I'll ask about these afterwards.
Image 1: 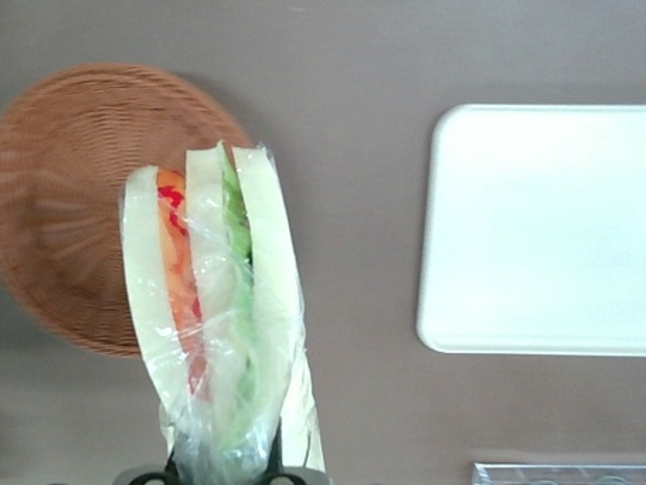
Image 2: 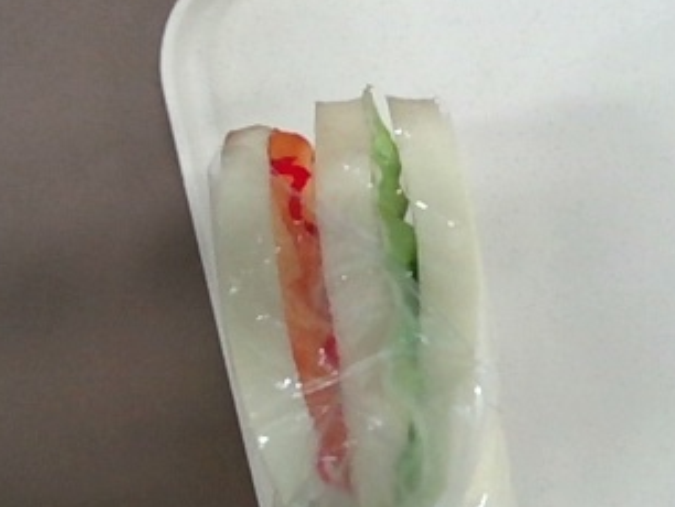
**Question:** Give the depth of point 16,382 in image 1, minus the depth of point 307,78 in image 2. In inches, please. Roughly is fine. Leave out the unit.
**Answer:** 14

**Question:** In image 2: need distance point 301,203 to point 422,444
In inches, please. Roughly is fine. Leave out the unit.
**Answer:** 2

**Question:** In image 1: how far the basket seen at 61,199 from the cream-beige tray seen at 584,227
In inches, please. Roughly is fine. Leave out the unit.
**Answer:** 21

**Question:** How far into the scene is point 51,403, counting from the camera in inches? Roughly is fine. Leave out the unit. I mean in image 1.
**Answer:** 25

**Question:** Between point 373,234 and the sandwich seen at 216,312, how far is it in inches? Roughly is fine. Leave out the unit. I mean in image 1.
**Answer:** 18

